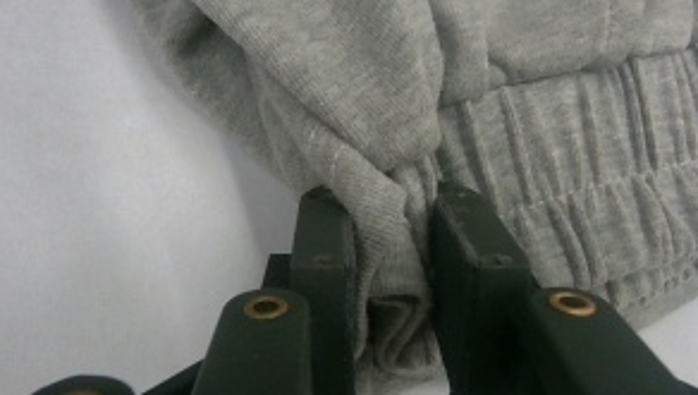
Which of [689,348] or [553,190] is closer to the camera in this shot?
[553,190]

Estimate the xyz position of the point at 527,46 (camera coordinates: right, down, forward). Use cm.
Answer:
(3.5, -2.9, 10.3)

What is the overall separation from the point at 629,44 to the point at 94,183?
112 millimetres

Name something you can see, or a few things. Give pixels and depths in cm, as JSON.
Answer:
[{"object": "ribbed elastic waistband", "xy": [668, 211], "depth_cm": 10.4}]

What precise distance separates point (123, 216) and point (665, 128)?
0.114 m

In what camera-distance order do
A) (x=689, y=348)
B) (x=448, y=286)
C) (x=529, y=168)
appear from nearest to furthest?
(x=448, y=286) → (x=529, y=168) → (x=689, y=348)

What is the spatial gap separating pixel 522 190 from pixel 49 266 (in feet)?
0.300

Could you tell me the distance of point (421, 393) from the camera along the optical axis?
0.110 metres

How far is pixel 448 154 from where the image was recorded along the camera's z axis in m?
0.099

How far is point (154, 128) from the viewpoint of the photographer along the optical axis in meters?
0.112

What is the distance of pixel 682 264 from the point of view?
10.6 centimetres

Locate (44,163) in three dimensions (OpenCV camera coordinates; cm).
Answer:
(-6.0, -0.7, 10.3)

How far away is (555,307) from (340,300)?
0.027 metres

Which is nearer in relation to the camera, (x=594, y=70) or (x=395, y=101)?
(x=395, y=101)

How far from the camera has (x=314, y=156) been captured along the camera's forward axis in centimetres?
8.3

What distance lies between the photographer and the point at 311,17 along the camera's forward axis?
0.088 meters

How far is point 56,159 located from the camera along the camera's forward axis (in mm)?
104

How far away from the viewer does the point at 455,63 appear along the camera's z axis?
99 millimetres
